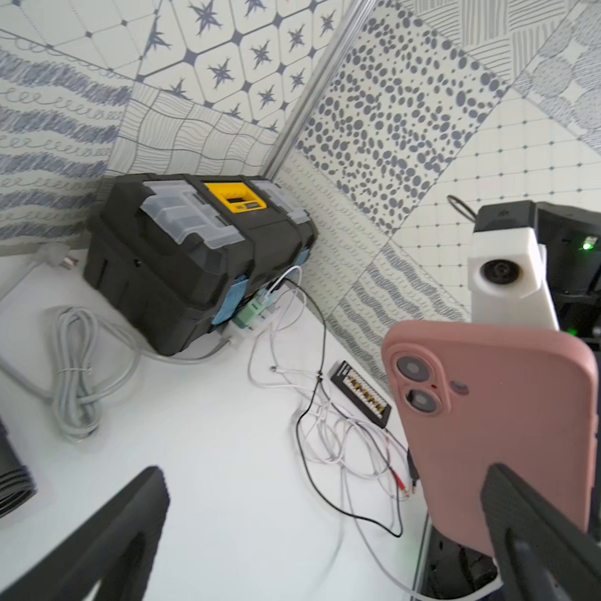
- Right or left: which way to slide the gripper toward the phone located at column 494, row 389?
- Measured against the claw, the phone lies right.
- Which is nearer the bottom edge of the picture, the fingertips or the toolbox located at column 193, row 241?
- The fingertips are closer to the bottom edge than the toolbox located at column 193, row 241.
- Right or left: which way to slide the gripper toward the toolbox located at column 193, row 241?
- Measured against the claw, the toolbox lies left.
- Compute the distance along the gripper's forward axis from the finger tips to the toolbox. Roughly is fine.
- The along-axis distance from the fingertips to the toolbox works out to 35 cm.
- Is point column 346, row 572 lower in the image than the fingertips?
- Yes.
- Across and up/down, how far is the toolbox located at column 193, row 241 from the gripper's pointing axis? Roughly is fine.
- In the gripper frame, pointing the fingers straight at the toolbox located at column 193, row 241 calls for a shift of 17 cm to the left and 5 cm down.
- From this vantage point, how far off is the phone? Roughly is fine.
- The range from the camera to the phone is 13 cm.
